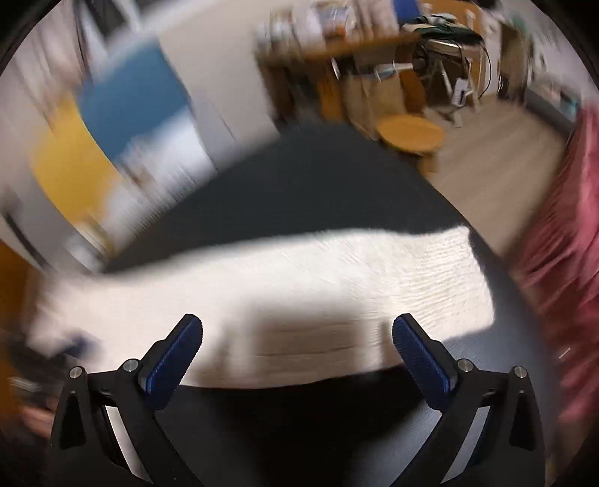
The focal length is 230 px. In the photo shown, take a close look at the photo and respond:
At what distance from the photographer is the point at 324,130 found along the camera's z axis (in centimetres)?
29.2

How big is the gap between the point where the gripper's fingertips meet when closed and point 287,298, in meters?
0.054

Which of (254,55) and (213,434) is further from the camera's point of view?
(254,55)

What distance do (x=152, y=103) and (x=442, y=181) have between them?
1175 millimetres

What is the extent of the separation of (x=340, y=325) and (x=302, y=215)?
0.364 ft

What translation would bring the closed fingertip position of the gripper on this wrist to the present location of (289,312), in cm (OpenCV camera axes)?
(-0.7, 1.2, 4.7)

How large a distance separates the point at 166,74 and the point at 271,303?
0.859m

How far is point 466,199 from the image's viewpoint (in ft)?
2.400

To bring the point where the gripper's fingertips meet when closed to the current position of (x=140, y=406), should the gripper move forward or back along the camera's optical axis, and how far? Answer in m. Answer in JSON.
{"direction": "back", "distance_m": 0.086}

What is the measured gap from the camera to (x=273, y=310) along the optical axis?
18.1cm

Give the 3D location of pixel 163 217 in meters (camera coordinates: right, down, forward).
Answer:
(-0.198, -0.050, 0.301)

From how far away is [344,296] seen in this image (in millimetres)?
170

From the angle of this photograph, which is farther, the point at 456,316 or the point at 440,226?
the point at 440,226

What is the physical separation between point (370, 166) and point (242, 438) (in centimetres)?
28.4

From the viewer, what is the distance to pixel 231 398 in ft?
0.491

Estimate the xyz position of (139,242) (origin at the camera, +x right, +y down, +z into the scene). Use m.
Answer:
(-0.242, -0.013, 0.296)

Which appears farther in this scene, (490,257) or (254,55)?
(254,55)

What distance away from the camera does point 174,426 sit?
141 mm

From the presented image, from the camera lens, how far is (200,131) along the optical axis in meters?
0.439

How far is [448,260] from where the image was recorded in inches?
6.21

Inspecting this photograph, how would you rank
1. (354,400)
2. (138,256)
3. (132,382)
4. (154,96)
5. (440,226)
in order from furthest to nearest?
(154,96)
(138,256)
(440,226)
(354,400)
(132,382)

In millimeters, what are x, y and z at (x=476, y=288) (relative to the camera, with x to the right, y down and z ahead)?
(142, 30, 139)

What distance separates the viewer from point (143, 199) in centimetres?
55.7

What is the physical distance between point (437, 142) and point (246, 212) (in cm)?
75.8

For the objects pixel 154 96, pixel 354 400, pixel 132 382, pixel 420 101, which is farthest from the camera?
pixel 420 101

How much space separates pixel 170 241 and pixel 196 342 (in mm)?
206

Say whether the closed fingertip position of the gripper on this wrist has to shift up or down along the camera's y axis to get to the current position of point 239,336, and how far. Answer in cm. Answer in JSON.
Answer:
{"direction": "down", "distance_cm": 3.5}
